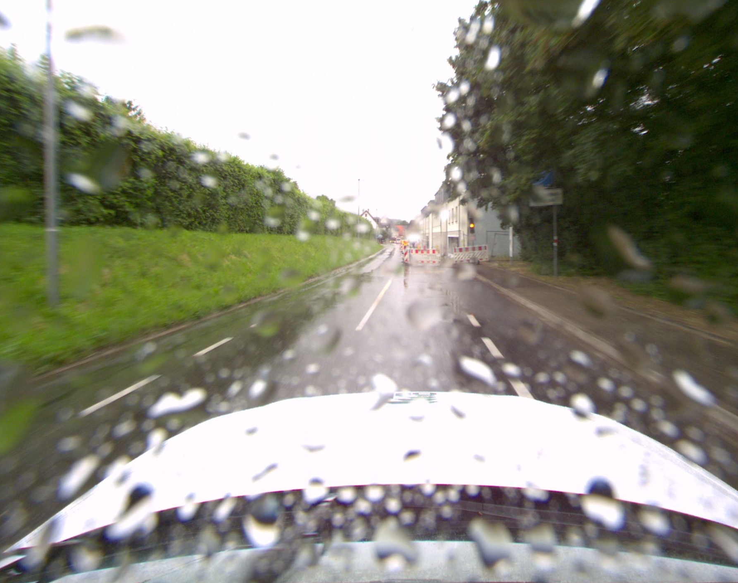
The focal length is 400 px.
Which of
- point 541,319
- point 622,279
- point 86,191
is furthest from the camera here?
point 86,191

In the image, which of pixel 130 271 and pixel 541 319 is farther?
pixel 130 271

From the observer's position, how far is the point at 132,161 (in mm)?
12854

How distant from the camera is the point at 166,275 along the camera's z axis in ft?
32.1

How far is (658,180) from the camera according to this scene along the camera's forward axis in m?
7.22

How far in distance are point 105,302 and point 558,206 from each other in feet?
47.3

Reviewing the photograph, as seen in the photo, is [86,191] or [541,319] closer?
[541,319]

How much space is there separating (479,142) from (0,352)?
27.9 feet

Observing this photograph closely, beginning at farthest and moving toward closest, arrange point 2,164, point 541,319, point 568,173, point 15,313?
1. point 568,173
2. point 2,164
3. point 541,319
4. point 15,313

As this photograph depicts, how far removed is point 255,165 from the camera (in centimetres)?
2350

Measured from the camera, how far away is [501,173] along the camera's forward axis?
18244 millimetres

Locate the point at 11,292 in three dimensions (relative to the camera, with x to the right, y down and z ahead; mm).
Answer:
(-5217, -26, 6380)

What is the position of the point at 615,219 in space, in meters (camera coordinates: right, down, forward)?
(6.87, -1.96, 10.54)

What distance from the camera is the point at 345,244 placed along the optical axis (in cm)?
3782

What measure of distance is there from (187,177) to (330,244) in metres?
15.8

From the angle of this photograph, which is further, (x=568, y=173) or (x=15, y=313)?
(x=568, y=173)

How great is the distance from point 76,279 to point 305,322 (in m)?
4.01

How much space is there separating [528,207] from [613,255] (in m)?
4.22

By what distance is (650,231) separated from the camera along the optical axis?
8.92 m

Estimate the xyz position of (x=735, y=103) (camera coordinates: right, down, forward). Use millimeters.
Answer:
(5113, -2566, 4958)

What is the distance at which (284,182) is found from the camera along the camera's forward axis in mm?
25116

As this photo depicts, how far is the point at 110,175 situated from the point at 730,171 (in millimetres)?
14368

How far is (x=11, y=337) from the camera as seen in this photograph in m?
5.68
